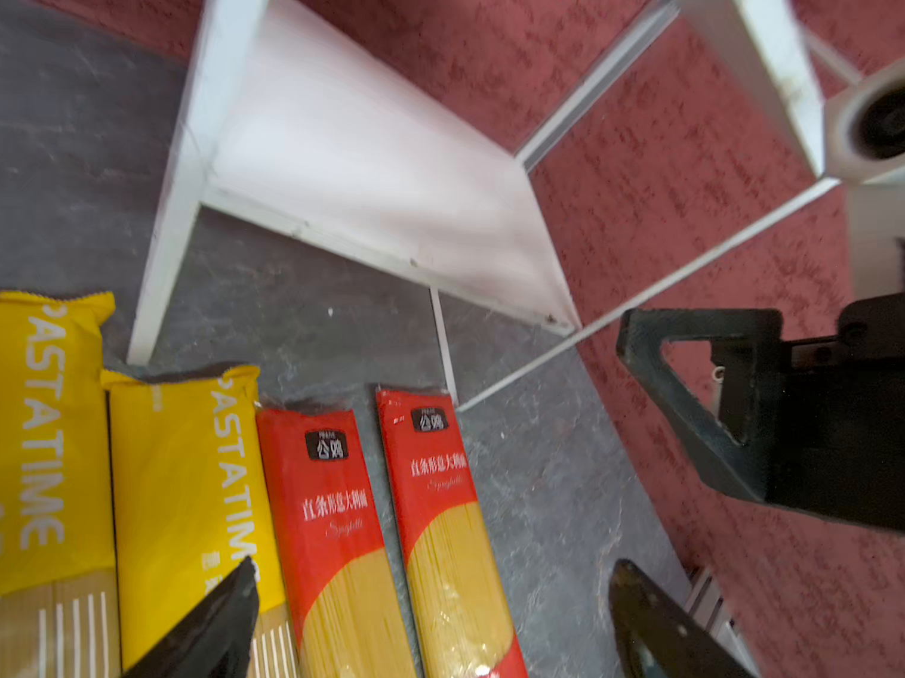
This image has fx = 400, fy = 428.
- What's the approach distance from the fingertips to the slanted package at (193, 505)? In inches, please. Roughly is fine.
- 4 inches
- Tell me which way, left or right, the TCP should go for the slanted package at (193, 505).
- left
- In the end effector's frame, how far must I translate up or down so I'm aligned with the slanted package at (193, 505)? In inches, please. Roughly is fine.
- down 4 inches
